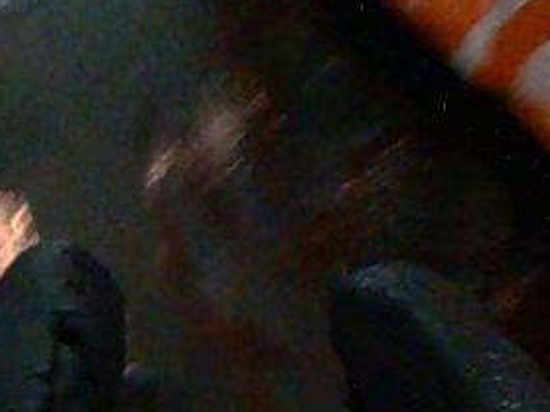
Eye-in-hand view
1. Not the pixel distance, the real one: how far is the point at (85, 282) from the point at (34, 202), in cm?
approx. 7.8cm
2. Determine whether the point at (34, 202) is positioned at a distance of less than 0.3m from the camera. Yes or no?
yes
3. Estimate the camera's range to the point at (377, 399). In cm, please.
approx. 8.6cm
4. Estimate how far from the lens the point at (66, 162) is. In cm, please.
approx. 15.8cm
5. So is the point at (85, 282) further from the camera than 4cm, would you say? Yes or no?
yes
